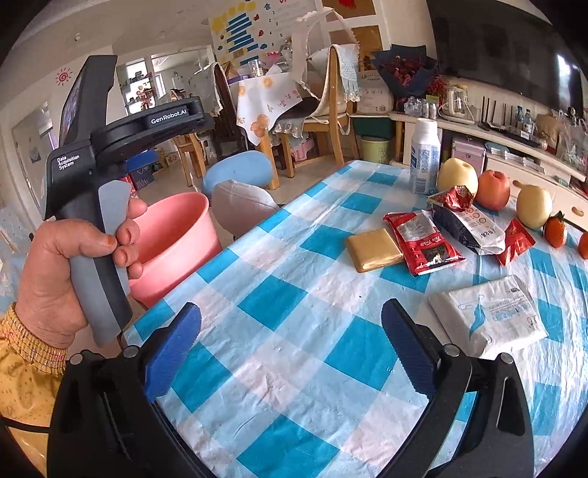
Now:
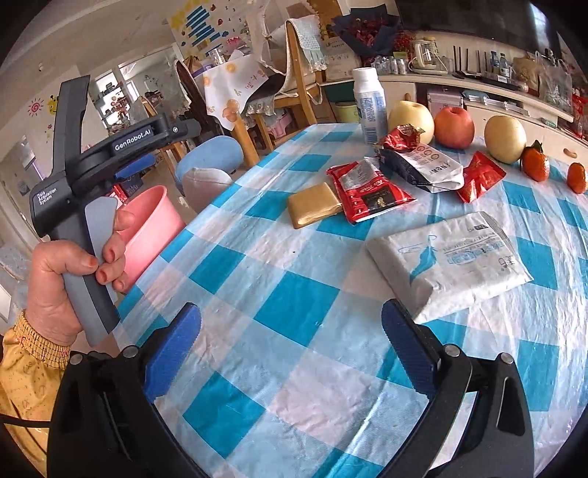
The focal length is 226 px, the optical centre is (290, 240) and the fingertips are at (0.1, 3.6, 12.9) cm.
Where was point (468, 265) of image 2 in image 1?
[506, 322]
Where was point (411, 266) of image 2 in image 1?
[469, 322]
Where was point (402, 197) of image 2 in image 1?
[454, 255]
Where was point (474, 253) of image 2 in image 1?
[510, 312]
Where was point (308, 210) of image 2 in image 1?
[372, 255]
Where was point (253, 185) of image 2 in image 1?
[303, 216]
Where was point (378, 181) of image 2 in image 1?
[436, 237]
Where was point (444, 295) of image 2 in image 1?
[493, 347]
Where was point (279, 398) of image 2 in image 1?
[354, 438]
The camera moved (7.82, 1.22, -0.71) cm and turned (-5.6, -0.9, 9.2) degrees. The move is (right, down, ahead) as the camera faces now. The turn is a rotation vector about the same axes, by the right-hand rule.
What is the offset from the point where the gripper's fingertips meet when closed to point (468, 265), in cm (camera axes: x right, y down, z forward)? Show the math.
In image 1: (506, 322)
Lens distortion: too large to triangulate
Depth by eye ≈ 13.6 cm
Right of the camera ≈ 13.9 cm
Down from the camera ≈ 2.0 cm
From the fingertips = (right, down, depth) - fingertips = (13.9, 2.0, 13.6) - (0.1, 3.6, 12.9) = (13.8, -1.6, 0.7) cm
Between the fingers? no
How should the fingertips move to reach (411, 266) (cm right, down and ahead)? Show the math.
In image 1: (469, 322)
Lens distortion: too large to triangulate
Depth by eye ≈ 15.3 cm
Right of the camera ≈ 9.1 cm
Down from the camera ≈ 2.0 cm
From the fingertips = (right, down, depth) - fingertips = (9.1, 2.0, 15.3) - (0.1, 3.6, 12.9) = (9.0, -1.6, 2.4) cm
Between the fingers? no
